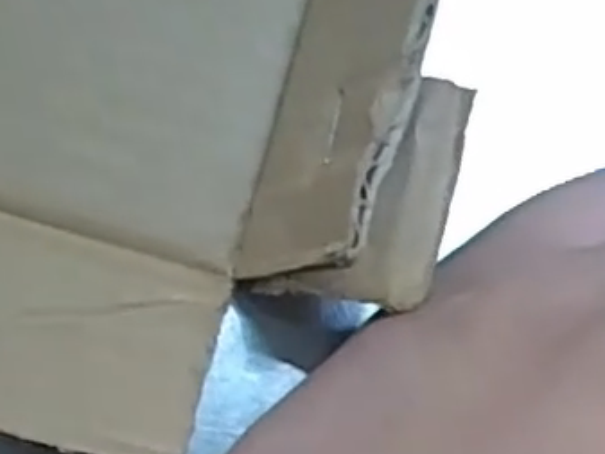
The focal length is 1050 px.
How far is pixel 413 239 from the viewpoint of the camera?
0.489 feet

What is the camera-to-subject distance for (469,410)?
12.6cm

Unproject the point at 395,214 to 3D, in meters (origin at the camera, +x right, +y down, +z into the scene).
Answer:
(0.013, -0.002, 0.149)

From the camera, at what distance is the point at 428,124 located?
15.3 centimetres

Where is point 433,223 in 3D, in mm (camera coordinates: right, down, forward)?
(18, 0, 150)

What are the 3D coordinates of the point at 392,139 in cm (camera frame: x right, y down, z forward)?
(1.1, -1.1, 14.3)

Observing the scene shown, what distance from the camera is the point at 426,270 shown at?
14.9 cm

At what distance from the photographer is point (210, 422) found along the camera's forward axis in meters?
0.156

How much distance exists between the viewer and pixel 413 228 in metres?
0.149

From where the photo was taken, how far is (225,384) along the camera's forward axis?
0.160m

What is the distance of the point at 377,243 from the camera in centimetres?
14.8

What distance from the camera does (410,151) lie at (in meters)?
0.152
